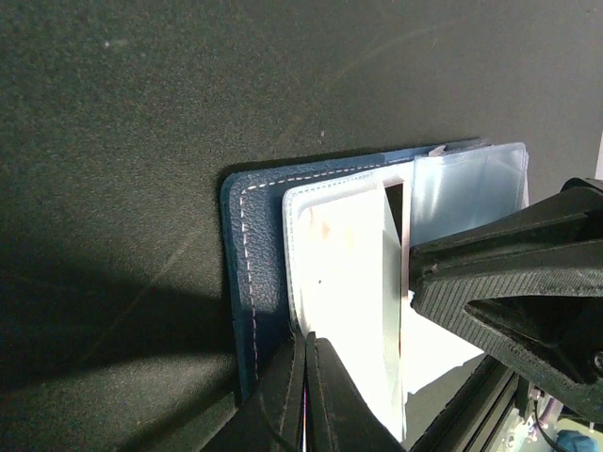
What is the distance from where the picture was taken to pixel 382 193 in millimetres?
110

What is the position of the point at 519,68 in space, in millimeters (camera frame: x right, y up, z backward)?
(125, 93, -210)

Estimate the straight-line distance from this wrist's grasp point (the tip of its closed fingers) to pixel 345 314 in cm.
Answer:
1.8

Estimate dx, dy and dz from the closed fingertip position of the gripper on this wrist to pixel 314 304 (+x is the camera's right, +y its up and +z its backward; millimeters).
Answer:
(3, 14, 0)

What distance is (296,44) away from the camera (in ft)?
0.287

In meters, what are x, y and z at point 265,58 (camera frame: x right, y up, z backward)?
(-0.008, 0.038, -0.082)

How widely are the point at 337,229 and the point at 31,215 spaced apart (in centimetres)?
6.6

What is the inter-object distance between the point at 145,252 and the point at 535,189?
0.983 feet

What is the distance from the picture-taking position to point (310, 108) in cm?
9.4

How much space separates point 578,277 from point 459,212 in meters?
0.049

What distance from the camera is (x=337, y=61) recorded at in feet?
0.324

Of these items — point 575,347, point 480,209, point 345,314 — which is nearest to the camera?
point 345,314

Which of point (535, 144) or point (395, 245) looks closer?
point (395, 245)

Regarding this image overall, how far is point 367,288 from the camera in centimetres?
11.2

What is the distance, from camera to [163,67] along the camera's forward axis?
0.066 metres

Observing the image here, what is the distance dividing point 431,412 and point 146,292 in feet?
0.586

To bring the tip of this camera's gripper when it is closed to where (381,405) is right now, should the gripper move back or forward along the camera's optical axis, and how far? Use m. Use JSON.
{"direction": "forward", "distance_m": 0.032}

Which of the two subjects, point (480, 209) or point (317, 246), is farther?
point (480, 209)

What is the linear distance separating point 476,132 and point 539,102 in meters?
0.118

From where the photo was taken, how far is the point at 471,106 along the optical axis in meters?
0.168

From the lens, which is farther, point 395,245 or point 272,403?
point 395,245

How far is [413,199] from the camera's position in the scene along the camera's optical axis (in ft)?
0.418

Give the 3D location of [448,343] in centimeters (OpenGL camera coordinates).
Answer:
(6.9, -5.4, -17.3)

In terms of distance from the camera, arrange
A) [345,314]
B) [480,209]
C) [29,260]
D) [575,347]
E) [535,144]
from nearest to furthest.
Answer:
[29,260] < [345,314] < [575,347] < [480,209] < [535,144]

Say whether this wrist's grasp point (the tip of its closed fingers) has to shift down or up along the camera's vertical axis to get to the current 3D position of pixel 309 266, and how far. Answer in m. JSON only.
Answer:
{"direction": "up", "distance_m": 0.024}

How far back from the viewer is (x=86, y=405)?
6.5 centimetres

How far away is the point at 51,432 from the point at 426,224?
0.120m
